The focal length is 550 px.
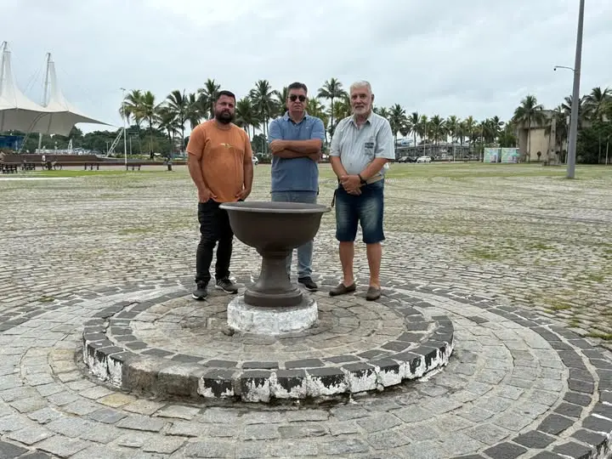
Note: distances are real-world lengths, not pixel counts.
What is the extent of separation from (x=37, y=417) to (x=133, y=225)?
9.11m

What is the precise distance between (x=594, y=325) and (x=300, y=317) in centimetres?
262

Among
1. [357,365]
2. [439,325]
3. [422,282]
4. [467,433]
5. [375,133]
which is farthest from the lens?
[422,282]

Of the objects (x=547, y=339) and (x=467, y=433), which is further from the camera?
(x=547, y=339)

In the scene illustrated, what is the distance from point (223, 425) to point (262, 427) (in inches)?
7.9

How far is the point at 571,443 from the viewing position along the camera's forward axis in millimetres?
2691

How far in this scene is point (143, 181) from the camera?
101 ft

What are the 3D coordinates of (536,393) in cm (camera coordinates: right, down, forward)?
(138, 98, 327)

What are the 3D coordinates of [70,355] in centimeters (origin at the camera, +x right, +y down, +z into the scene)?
(-166, 89, 388)

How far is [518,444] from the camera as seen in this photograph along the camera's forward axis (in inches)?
105

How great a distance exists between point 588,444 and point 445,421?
0.68 meters

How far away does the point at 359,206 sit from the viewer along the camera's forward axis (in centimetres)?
506

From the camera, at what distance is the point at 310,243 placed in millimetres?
5645

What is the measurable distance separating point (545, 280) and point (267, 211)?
410 centimetres

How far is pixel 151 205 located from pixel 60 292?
1108cm

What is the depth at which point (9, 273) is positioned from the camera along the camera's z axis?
685 centimetres

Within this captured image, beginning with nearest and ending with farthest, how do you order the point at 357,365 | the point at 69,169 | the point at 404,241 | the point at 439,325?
the point at 357,365, the point at 439,325, the point at 404,241, the point at 69,169

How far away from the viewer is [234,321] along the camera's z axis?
4098 mm

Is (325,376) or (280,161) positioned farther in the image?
(280,161)

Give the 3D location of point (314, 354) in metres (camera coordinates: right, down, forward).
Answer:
(0.05, 0.81, 3.55)

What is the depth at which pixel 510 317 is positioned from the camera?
16.0ft

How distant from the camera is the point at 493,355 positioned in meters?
3.91

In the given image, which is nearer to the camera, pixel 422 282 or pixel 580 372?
pixel 580 372
